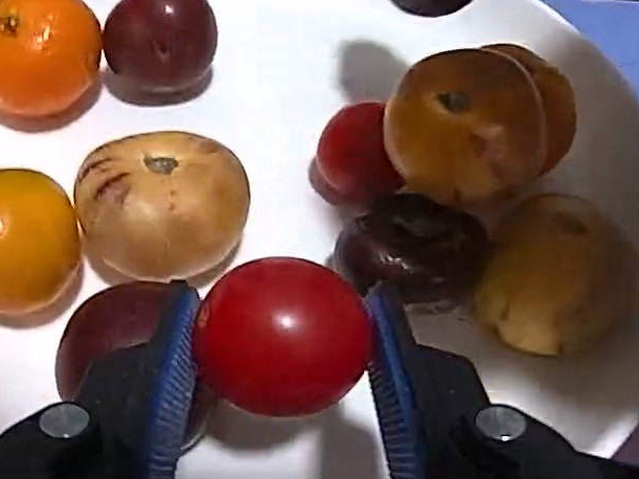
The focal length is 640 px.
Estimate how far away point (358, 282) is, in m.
0.158
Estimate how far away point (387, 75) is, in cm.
24.9
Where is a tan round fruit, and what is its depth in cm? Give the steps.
Position in the image: (465, 113)
Endpoints: (384, 128), (545, 128)
Apparent size = 545 - 384 = 161 px
True size ≈ 4.2 cm
Distance from the camera = focal length · true size / apparent size = 640 · 4.2 / 161 = 16.7 cm
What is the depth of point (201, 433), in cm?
13.6
